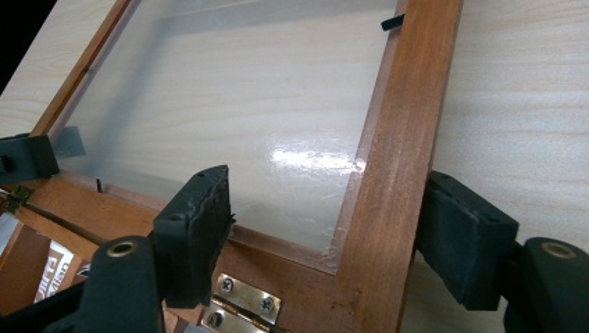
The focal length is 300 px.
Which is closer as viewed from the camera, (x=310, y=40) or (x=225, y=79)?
(x=310, y=40)

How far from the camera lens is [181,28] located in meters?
0.259

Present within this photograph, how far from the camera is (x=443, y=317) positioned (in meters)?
0.108

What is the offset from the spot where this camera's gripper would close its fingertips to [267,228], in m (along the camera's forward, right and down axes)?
(0.040, -0.022, 0.025)

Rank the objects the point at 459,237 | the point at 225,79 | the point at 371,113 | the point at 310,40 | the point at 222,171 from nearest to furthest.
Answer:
1. the point at 459,237
2. the point at 222,171
3. the point at 371,113
4. the point at 310,40
5. the point at 225,79

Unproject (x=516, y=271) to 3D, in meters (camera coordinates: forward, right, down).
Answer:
(0.061, 0.046, 0.022)

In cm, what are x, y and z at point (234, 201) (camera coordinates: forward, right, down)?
(16.8, -3.3, 2.0)

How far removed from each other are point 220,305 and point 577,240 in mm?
116

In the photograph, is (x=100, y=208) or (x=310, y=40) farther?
(x=310, y=40)

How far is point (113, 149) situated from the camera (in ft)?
0.788

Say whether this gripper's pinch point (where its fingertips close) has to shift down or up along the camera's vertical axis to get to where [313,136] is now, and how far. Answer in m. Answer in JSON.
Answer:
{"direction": "up", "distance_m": 0.022}

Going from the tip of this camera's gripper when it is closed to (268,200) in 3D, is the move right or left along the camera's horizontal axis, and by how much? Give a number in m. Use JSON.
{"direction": "left", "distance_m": 0.022}

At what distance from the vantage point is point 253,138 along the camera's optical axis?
178mm

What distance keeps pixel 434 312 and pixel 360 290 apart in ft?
0.191

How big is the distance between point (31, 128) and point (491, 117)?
42.0 centimetres

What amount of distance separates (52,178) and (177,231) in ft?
0.512

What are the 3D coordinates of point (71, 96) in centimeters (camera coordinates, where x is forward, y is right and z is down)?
(22.5, -16.7, -5.2)

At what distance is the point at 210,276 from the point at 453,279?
6.0 centimetres

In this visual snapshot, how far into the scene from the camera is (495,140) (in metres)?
0.121

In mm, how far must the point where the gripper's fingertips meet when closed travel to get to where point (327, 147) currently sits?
45

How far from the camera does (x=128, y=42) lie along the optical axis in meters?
0.294

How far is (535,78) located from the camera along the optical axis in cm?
12.3

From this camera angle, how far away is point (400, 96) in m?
0.089

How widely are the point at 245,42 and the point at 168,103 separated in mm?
74

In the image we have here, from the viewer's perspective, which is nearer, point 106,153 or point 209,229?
point 209,229

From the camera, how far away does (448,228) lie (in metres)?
0.073

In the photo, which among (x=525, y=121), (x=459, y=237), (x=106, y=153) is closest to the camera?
(x=459, y=237)
